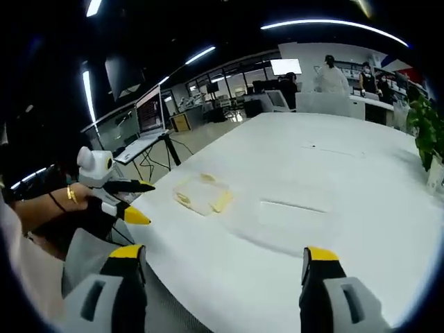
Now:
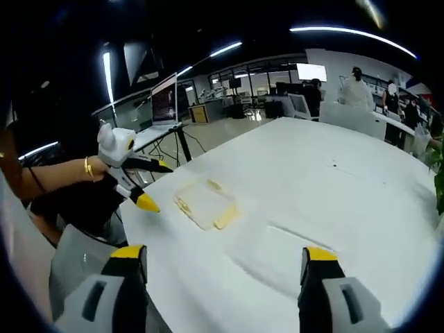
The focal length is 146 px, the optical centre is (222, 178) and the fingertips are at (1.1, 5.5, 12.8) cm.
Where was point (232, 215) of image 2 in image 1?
[227, 199]
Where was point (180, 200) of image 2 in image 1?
[180, 195]
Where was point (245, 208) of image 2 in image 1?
[238, 192]
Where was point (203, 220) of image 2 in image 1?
[202, 208]
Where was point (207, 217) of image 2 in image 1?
[205, 205]
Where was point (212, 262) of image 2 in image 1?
[217, 240]
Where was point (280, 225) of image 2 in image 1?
[272, 200]
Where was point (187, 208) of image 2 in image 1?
[187, 200]
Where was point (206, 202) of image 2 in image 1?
[203, 193]
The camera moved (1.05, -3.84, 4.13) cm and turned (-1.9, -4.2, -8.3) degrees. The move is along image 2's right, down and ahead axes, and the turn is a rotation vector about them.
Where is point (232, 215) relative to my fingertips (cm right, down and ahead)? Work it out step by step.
Match in image 1: (227, 199)
Lens distortion: small
Without the rotation = (227, 199) rotated by (1.9, 4.2, 8.3) degrees = (235, 195)
Parallax in y = 195 - 215 = -20 px
Pixels from centre = 195 - 178 = 17 px
Depth = (focal length · move down - pixels from centre · move ahead) / parallax = (146 · (-3.84) - 17 · 4.13) / (-20) = (-560.64 - 70.21) / (-20) = -630.85 / (-20) = 31.5 cm
Right of the camera ≈ 2.1 cm
Down from the camera ≈ 8.2 cm
Offset = (right, down, depth) - fingertips = (2.1, 8.2, 31.5) - (1.1, 5.5, 12.8) = (1.0, 2.7, 18.7) cm
Between the fingers? no
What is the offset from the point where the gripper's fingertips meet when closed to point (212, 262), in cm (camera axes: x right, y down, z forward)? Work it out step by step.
Match in image 1: (217, 240)
Lens distortion: too large to triangulate
Depth by eye ≈ 22.7 cm
Right of the camera ≈ -1.8 cm
Down from the camera ≈ 14.9 cm
Offset = (right, down, depth) - fingertips = (-1.8, 14.9, 22.7) - (1.1, 5.5, 12.8) = (-2.9, 9.4, 9.9) cm
Between the fingers? no
